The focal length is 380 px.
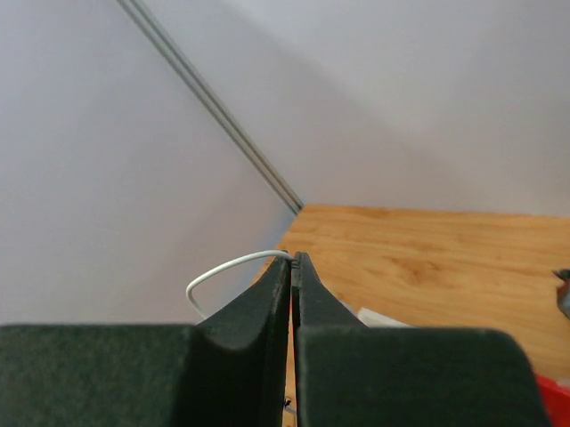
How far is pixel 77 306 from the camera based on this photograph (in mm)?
781

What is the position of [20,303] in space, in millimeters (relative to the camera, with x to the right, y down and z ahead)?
(-480, 164, 724)

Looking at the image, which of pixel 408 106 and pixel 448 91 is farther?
pixel 408 106

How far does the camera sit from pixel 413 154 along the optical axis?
0.683m

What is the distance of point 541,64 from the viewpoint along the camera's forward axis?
438 mm

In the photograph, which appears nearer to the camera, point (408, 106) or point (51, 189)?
point (408, 106)

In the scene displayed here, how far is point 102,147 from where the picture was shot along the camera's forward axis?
794mm

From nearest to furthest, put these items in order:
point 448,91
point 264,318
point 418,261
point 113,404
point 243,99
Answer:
1. point 113,404
2. point 264,318
3. point 448,91
4. point 418,261
5. point 243,99

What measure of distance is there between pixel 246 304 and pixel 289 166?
0.889 meters

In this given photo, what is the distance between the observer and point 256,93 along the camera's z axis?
0.815 meters

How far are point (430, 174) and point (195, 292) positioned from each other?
1.954 ft

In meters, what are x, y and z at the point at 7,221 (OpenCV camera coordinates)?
(-0.491, 0.013, 0.707)

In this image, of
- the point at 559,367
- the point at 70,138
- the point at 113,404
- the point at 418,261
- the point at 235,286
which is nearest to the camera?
the point at 113,404

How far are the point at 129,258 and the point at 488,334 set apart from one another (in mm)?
880

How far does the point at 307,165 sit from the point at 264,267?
31.0cm

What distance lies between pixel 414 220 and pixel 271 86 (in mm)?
402

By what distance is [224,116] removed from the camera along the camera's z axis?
0.936 meters

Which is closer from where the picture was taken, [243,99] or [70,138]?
[70,138]

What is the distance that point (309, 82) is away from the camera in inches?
27.31

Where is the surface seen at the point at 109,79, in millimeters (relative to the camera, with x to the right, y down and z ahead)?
(-354, -272, 793)

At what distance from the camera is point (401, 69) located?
56.1 cm

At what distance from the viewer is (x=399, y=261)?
2.414 feet

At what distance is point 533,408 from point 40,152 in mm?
853

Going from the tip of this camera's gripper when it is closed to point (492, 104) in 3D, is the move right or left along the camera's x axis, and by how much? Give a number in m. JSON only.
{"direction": "right", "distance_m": 0.288}

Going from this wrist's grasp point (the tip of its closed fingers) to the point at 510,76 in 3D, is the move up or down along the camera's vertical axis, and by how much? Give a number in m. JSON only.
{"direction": "up", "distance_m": 0.195}

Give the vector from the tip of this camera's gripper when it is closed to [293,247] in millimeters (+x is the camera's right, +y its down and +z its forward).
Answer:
(19, 68, 823)

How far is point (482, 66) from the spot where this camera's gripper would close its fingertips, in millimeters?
471
